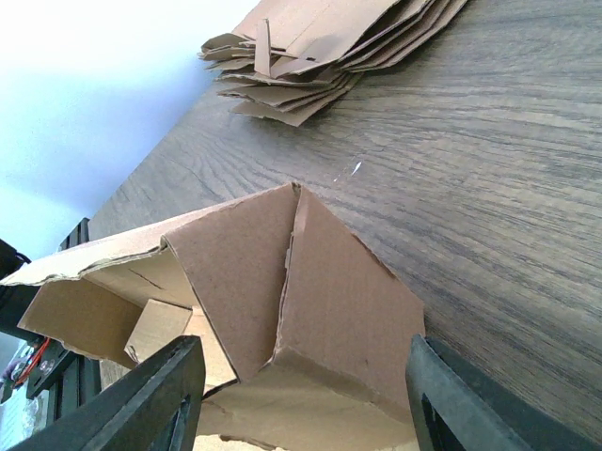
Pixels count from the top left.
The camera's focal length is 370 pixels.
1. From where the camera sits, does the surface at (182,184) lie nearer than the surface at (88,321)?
No.
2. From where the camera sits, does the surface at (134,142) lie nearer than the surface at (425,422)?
No.
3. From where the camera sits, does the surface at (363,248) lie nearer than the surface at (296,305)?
No.
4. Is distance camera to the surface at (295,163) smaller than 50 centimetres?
Yes.
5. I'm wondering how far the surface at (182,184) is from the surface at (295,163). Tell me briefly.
About 20.1 centimetres, straight-line.
